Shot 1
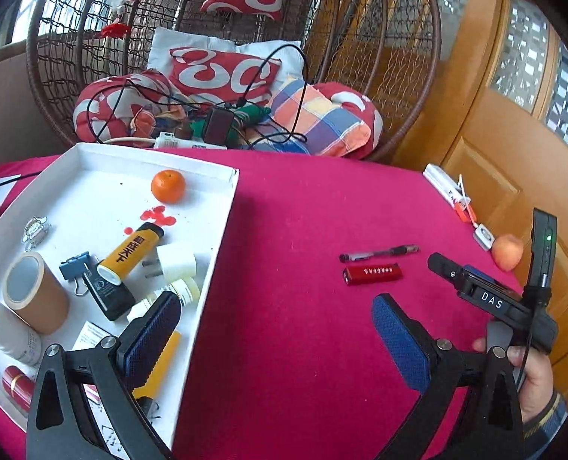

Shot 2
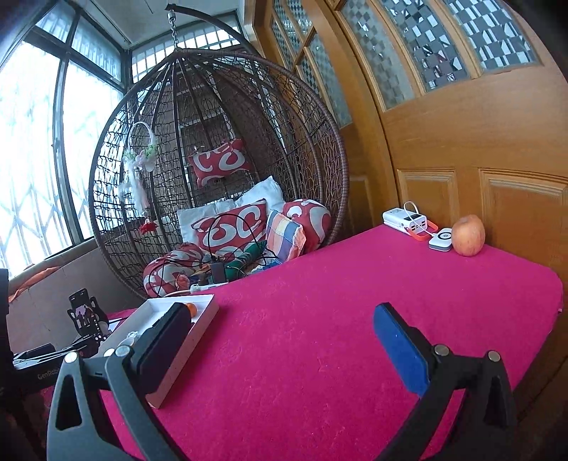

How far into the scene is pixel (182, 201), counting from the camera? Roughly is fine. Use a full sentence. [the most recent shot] From the look of it, pixel (182, 201) is 44 inches from the camera.
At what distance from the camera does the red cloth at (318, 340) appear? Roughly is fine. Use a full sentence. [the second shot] The camera is separated from the red cloth at (318, 340) by 12 inches.
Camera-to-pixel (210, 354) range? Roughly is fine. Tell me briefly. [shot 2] From the lens, pixel (210, 354) is about 14 inches away.
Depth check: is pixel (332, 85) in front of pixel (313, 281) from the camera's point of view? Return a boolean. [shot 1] false
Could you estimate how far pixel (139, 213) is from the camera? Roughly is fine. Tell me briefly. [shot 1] Pixel (139, 213) has a depth from the camera of 8 inches.
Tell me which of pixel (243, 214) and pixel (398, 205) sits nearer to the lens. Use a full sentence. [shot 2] Of pixel (243, 214) and pixel (398, 205), the one in front from the camera's view is pixel (398, 205).
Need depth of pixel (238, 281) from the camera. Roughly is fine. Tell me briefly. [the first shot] Measured from the camera, pixel (238, 281) is 8 inches away.
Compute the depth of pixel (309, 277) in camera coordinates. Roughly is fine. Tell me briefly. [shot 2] The distance between the lens and pixel (309, 277) is 20 inches.
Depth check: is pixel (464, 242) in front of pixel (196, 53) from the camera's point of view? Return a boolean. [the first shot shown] true
